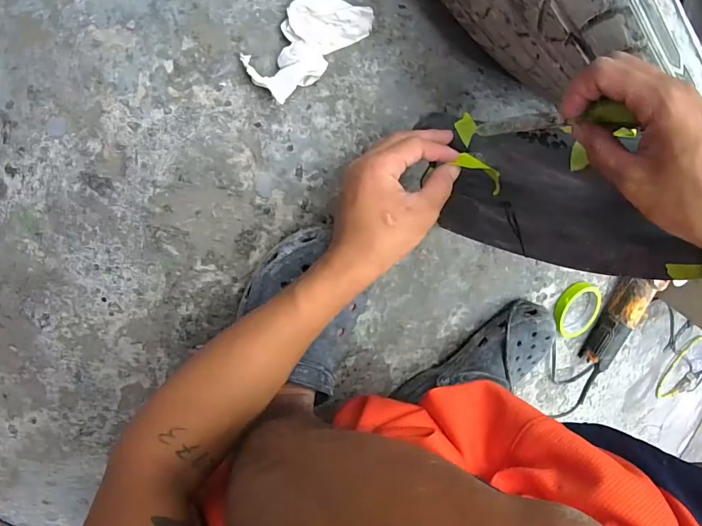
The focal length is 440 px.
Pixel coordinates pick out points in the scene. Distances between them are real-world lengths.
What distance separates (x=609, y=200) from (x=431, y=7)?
0.825ft

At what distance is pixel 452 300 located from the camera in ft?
1.730

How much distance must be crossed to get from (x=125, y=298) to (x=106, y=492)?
0.201 meters

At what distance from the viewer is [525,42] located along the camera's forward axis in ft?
0.980

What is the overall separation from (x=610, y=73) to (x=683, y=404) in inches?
53.61

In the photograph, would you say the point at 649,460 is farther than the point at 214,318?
No

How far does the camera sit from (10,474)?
1.272ft

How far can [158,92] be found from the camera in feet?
1.074

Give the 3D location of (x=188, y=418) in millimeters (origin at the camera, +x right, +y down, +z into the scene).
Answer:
(-114, 104, 276)

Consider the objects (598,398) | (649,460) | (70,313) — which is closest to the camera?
(649,460)

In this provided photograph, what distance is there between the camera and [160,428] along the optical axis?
0.265 meters

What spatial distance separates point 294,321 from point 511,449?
7.75 inches

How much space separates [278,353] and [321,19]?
283 mm

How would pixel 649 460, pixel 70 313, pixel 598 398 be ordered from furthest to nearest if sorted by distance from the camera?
pixel 598 398, pixel 70 313, pixel 649 460

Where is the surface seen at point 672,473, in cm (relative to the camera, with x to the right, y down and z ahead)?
(23.6, 14.4, 22.8)

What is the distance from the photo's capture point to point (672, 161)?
0.178 metres

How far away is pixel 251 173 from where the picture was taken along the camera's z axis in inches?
15.17

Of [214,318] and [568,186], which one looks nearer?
[568,186]

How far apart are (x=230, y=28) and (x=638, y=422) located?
122.1cm

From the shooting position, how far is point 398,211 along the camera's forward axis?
0.329 m

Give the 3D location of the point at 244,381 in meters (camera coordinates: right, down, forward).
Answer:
(-0.078, 0.084, 0.303)

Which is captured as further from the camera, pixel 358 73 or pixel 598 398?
pixel 598 398

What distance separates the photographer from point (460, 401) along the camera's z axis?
0.355m
